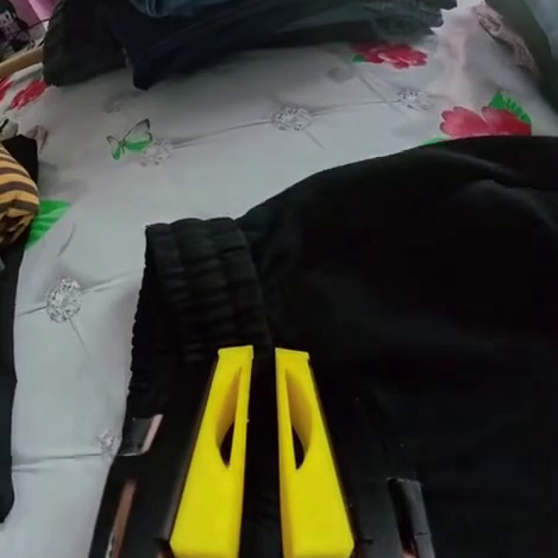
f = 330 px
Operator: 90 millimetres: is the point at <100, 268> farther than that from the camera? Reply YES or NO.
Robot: YES
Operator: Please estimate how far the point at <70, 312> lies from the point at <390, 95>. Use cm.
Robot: It's about 30.8 centimetres.
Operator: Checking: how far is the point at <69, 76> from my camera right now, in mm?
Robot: Approximately 322 millimetres.
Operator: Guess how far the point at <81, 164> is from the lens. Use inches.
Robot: 10.5 inches or so.
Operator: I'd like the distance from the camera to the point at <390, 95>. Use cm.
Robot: 27.1 centimetres from the camera.
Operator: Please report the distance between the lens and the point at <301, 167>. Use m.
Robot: It's about 0.236 metres away.
